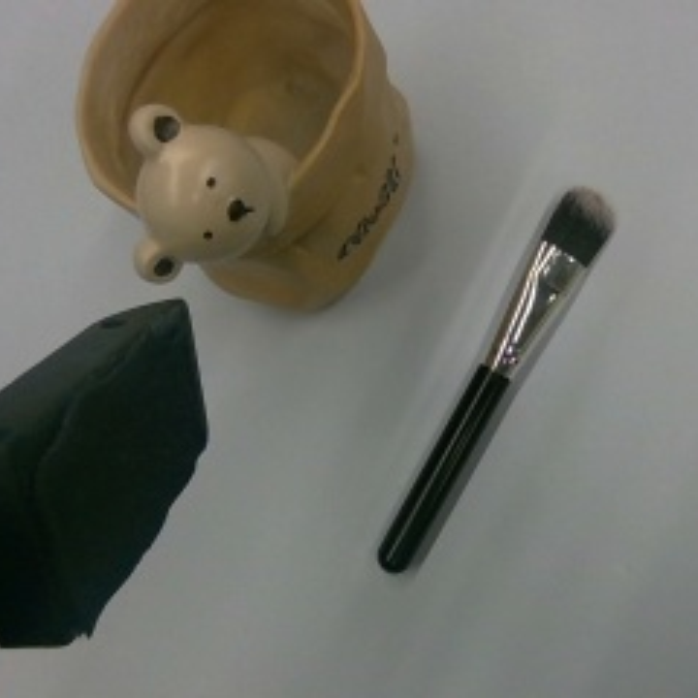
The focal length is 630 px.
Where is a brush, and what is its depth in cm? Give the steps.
Location: (490, 382)
Edges: (381, 565), (596, 193)
Apparent size = sqrt((596 - 381)^2 + (565 - 193)^2) = 430 px
True size ≈ 14.1 cm
Distance = focal length * true size / apparent size = 630 * 14.1 / 430 = 20.7 cm
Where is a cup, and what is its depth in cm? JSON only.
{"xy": [251, 149], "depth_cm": 13.0}
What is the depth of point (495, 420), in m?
0.210
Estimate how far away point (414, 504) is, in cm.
20.5
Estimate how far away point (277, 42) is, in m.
0.191
